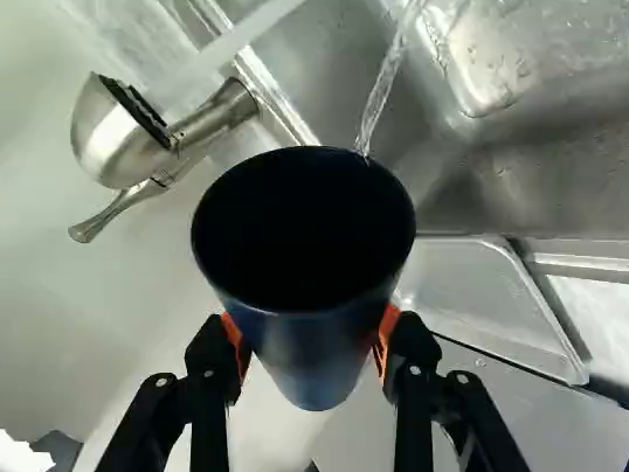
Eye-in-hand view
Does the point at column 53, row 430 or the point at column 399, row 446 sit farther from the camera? The point at column 53, row 430.
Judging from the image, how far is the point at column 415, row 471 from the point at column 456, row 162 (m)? About 0.404 m.
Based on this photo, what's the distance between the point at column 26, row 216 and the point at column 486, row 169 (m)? About 0.599 m.
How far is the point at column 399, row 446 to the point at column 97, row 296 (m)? About 0.459 m.
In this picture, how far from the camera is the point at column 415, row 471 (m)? About 0.084 m.
